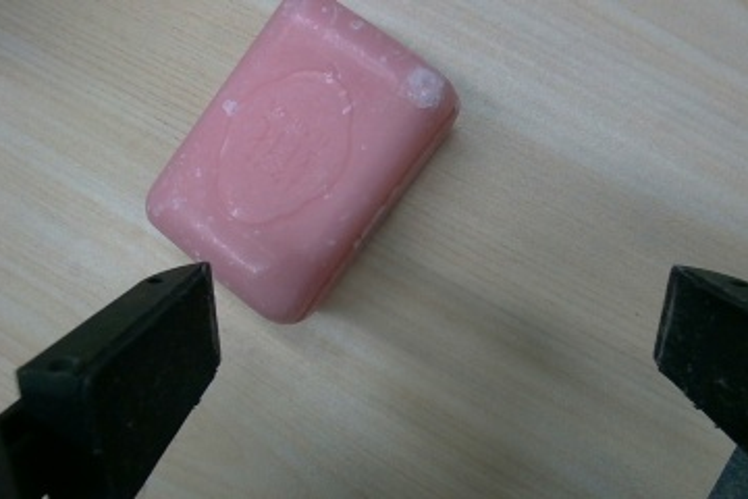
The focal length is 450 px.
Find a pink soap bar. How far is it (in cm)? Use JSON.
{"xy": [318, 129], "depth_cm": 10.9}
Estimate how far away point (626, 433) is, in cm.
12.7
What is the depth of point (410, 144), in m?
0.109
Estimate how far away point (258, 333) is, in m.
0.142
